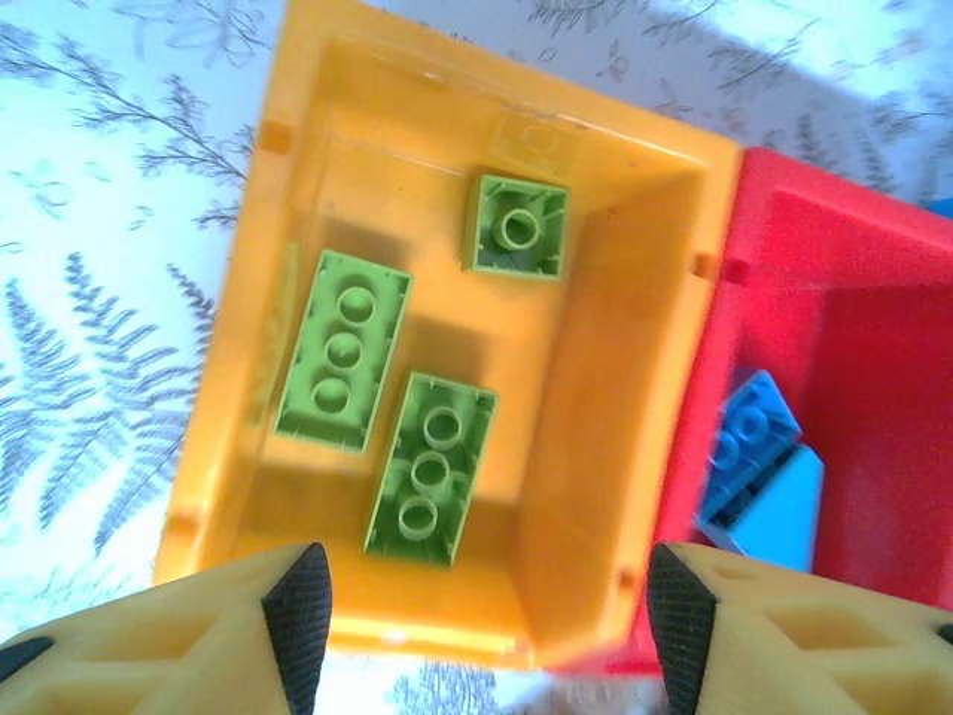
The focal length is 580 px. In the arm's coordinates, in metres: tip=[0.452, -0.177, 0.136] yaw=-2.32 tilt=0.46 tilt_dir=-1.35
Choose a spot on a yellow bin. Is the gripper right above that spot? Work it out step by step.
Yellow bin: at (238, 373)
Spot straight below the gripper: (404, 438)
Gap right in the picture ≈ -0.044 m
Gap up in the picture ≈ 0.029 m
Picture right, in the arm's axes = (cos(yaw), sin(yaw)) = (cos(-2.32), sin(-2.32)) = (-0.681, -0.732)
Picture up, in the arm's axes = (-sin(yaw), cos(yaw)) = (0.732, -0.681)
Move = gap right * picture right + gap up * picture up = -0.044 * (-0.681, -0.732) + 0.029 * (0.732, -0.681) = (0.051, 0.012) m
New position = tip + move = (0.452, -0.177) + (0.051, 0.012) = (0.503, -0.165) m
Length of the move = sqrt(0.051^2 + 0.012^2) = 0.052 m
Lined up (within 0.02 m)? 0.052 >= 0.02, so no
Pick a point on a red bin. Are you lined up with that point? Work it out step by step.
Red bin: at (834, 298)
Spot straight below the gripper: (404, 438)
Gap right in the picture ≈ 0.187 m
Gap up in the picture ≈ 0.046 m
Picture right, in the arm's axes = (cos(yaw), sin(yaw)) = (cos(-2.32), sin(-2.32)) = (-0.681, -0.732)
Picture up, in the arm's axes = (-sin(yaw), cos(yaw)) = (0.732, -0.681)
Move = gap right * picture right + gap up * picture up = 0.187 * (-0.681, -0.732) + 0.046 * (0.732, -0.681) = (-0.094, -0.168) m
New position = tip + move = (0.452, -0.177) + (-0.094, -0.168) = (0.358, -0.345) m
Length of the move = sqrt((-0.094)^2 + (-0.168)^2) = 0.193 m
Lined up (within 0.02 m)? 0.193 >= 0.02, so no
